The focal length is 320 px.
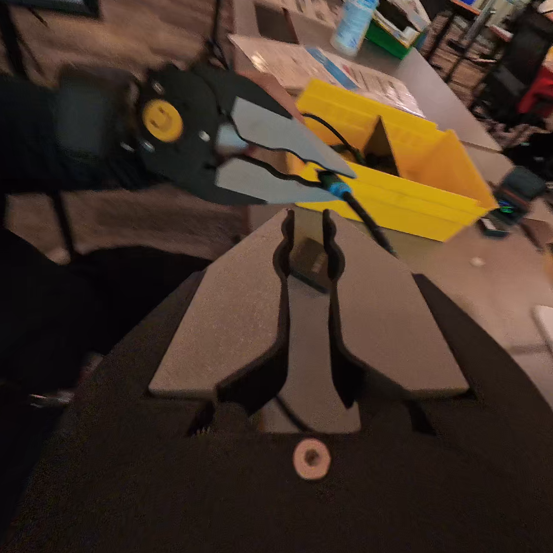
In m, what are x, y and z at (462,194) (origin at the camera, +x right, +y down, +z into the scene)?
(0.309, -0.139, 0.476)

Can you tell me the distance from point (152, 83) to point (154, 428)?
0.225 meters

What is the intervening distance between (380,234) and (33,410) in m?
0.303

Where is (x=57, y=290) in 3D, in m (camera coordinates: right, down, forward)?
(-0.218, 0.009, 0.352)

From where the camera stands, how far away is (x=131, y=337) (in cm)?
8.1

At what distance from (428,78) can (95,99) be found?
1216 millimetres

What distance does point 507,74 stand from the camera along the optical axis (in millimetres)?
2060

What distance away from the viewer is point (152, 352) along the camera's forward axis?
7.7 cm

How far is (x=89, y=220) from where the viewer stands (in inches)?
47.77

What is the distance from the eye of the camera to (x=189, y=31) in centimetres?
228.2

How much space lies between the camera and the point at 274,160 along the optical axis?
18.52 inches

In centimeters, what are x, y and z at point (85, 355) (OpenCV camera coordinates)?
(-18.3, 7.2, 34.4)

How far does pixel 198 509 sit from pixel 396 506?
0.091 ft

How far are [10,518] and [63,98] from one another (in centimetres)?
30.5

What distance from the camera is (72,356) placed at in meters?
0.328

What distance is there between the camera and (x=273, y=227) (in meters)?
0.117

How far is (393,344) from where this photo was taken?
0.239 feet
